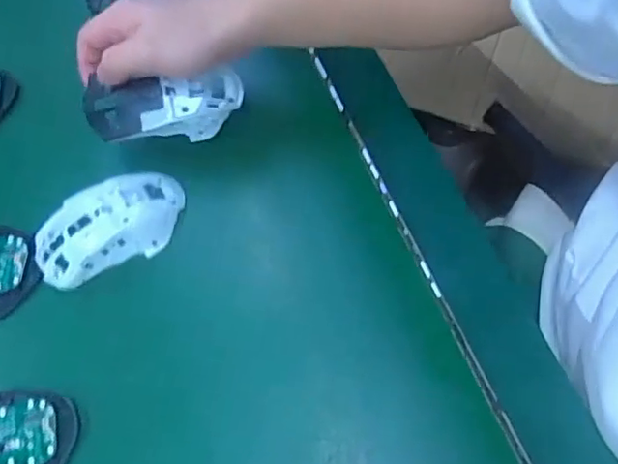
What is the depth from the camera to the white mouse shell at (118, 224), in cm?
45.0
